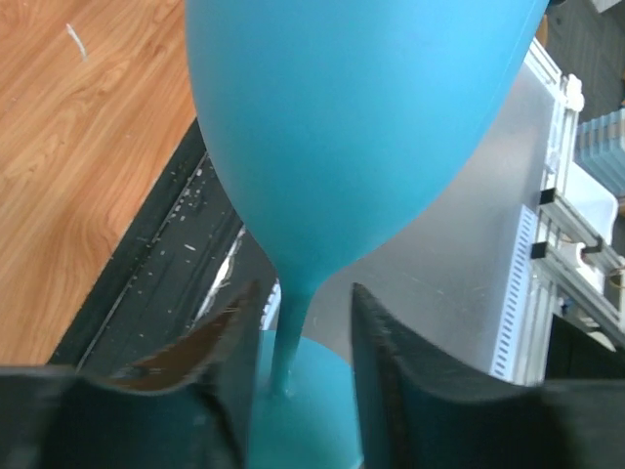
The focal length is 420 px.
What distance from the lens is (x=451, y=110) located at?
80 millimetres

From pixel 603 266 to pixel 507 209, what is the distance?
28.2 cm

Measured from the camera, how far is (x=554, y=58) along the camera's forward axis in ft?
9.030

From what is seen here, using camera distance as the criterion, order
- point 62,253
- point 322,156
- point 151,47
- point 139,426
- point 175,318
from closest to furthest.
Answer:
point 139,426 → point 322,156 → point 62,253 → point 175,318 → point 151,47

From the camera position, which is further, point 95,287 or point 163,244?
point 163,244

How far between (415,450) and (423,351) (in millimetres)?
28

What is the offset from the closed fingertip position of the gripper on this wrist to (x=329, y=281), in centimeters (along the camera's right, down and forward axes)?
(2.1, 3.2, 30.0)

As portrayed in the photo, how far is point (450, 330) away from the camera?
0.544 meters

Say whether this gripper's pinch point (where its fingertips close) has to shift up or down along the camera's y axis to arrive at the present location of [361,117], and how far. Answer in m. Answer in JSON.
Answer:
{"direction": "up", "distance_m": 0.040}

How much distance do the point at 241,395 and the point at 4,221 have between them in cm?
29.4

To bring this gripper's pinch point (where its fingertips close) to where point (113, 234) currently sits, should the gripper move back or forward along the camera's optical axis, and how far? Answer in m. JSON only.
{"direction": "forward", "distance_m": 0.193}

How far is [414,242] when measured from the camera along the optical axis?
21.00 inches

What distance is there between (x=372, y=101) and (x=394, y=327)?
53 mm

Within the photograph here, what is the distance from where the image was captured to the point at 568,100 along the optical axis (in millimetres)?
849

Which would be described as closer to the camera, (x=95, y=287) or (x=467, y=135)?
(x=467, y=135)

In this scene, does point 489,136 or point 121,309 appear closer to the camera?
point 121,309

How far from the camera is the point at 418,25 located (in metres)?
0.069

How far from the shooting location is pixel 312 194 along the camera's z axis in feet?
0.290

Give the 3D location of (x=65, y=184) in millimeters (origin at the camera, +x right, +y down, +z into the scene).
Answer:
(-193, -39, 328)

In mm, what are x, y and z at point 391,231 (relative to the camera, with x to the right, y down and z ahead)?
(18, -1, 97)

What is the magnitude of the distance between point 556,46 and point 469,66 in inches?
132.99

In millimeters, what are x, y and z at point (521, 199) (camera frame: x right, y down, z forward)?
(345, -57, 695)

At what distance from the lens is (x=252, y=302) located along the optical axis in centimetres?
12.0

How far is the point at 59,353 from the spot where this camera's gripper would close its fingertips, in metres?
0.253

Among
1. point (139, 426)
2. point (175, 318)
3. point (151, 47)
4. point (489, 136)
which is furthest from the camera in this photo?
point (489, 136)

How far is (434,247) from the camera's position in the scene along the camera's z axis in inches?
21.74

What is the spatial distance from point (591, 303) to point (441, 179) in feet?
2.572
